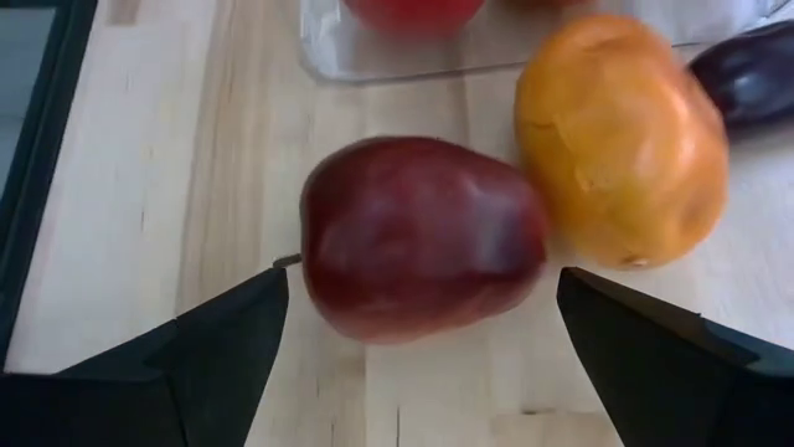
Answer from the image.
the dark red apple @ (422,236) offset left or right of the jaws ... 0.3 cm to the left
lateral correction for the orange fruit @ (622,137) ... Right
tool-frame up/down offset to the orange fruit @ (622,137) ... 3.8 cm up
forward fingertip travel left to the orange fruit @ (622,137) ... 1.7 cm
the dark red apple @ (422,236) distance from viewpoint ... 10.3 cm
